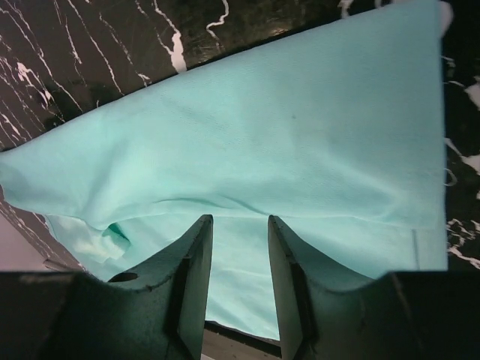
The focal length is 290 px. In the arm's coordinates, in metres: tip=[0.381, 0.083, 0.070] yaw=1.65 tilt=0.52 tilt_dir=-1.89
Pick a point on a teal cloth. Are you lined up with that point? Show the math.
Teal cloth: at (312, 127)
Going straight down, the gripper lands at: (283, 161)
Gap right in the image: about 0.016 m
Gap up in the image: about 0.028 m
Image right, in the arm's axes = (cos(yaw), sin(yaw)) = (cos(1.65), sin(1.65)) = (-0.079, 0.997)
Image up, in the arm's axes = (-sin(yaw), cos(yaw)) = (-0.997, -0.079)
Move = gap right * image right + gap up * image up = 0.016 * (-0.079, 0.997) + 0.028 * (-0.997, -0.079) = (-0.029, 0.014) m
New position = tip + move = (0.381, 0.083) + (-0.029, 0.014) = (0.352, 0.097) m
Length of the move = sqrt((-0.029)^2 + 0.014^2) = 0.032 m
Lined up (within 0.02 m)? 0.032 >= 0.02, so no
